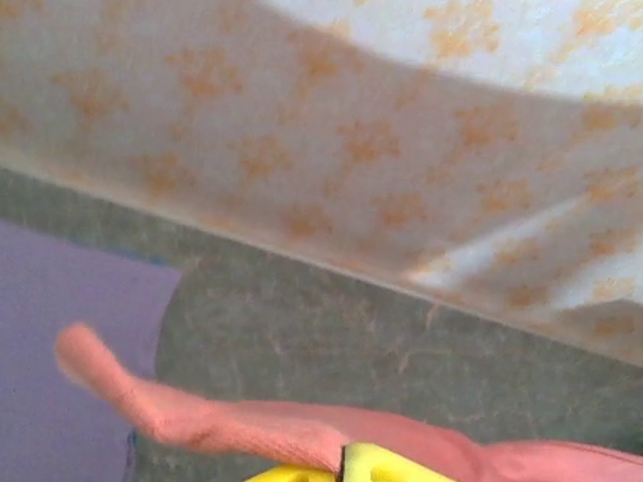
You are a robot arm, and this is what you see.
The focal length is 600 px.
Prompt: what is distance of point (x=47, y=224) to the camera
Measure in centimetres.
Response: Around 50.5 centimetres

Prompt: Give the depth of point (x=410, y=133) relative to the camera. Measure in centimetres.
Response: Around 48.6 centimetres

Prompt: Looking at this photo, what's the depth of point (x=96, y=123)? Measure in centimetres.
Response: Around 49.6 centimetres

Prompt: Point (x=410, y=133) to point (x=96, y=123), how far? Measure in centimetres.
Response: Around 25.8 centimetres

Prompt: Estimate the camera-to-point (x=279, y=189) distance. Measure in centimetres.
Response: Around 55.3 centimetres

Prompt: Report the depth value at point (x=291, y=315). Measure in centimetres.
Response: Around 57.0 centimetres

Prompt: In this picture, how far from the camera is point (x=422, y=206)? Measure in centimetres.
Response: Around 56.1 centimetres

